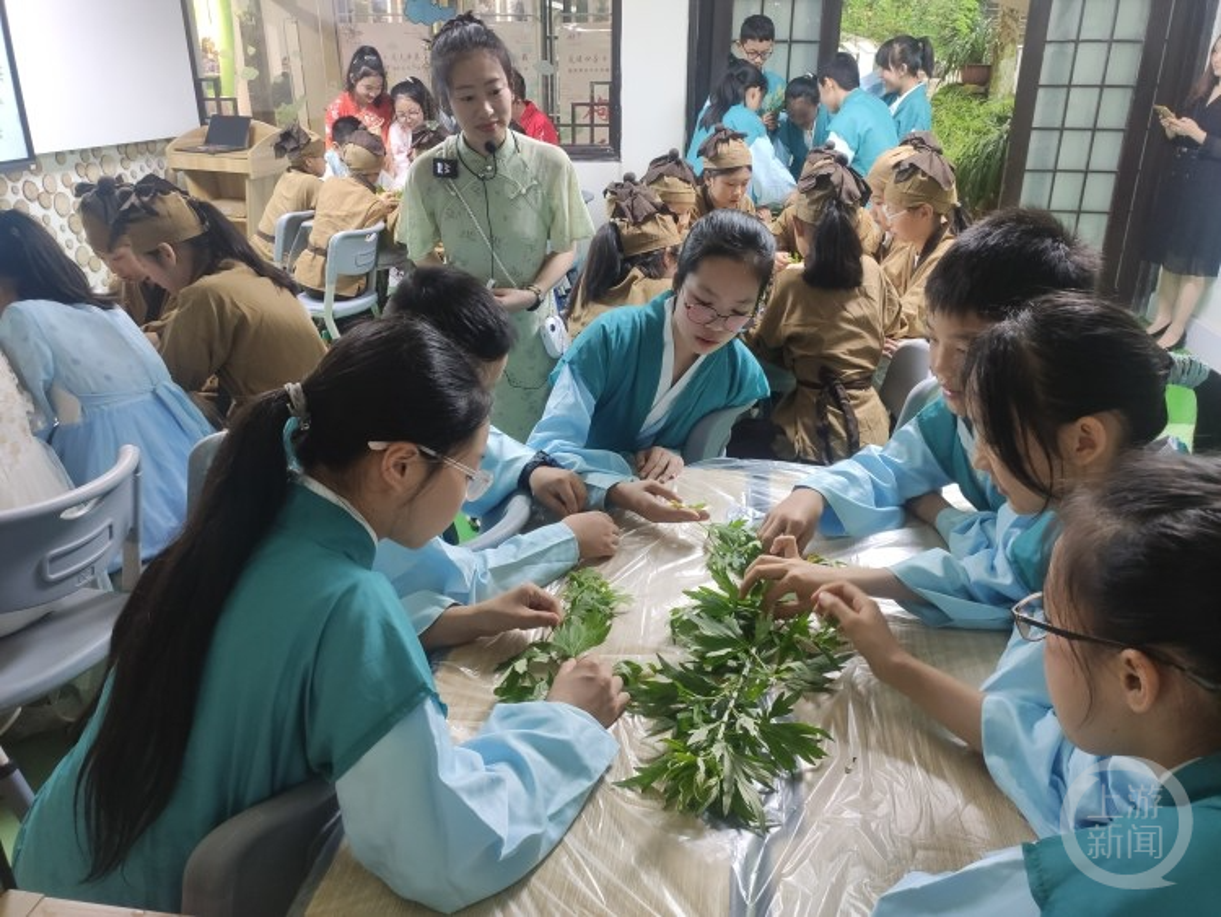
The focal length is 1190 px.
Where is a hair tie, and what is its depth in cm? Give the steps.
Location: (293, 425)
Endpoints: (292, 473), (297, 383)
Apparent span = √((297 - 292)² + (473 - 383)²) = 90 px
Physical span ≈ 8.5 cm
Distance = focal length × physical span / apparent span = 1190 × 8.5 / 90 = 112.4 cm
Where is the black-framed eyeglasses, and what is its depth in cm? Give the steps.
Location: (469, 473)
Endpoints: (371, 440), (490, 486)
Apparent span = √((490 - 371)² + (486 - 440)²) = 128 px
Physical span ≈ 14.3 cm
Distance = focal length × physical span / apparent span = 1190 × 14.3 / 128 = 132.9 cm
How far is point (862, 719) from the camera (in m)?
1.260
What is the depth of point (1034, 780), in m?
1.127
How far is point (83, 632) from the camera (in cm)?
180.5
